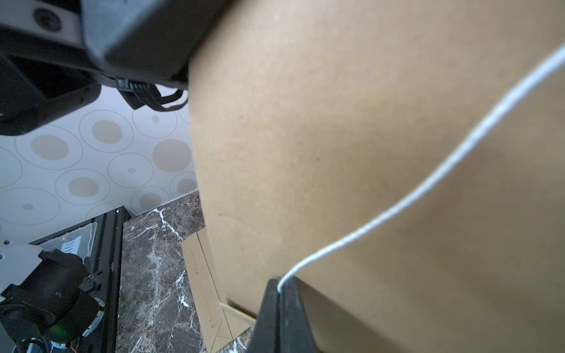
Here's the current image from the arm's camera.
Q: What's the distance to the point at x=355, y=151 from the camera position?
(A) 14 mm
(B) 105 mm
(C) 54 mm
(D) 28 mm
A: (C)
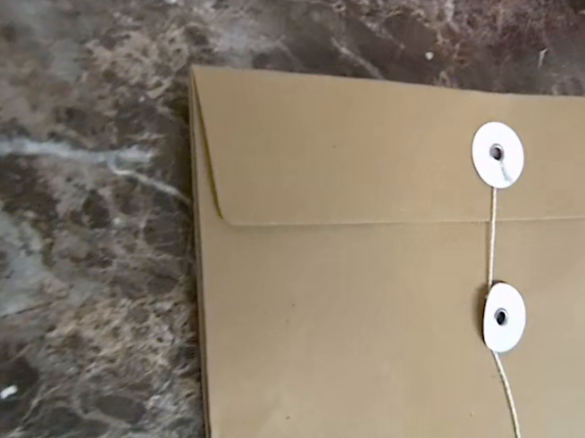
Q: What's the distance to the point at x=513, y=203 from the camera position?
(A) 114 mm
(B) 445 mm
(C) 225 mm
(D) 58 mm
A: (C)
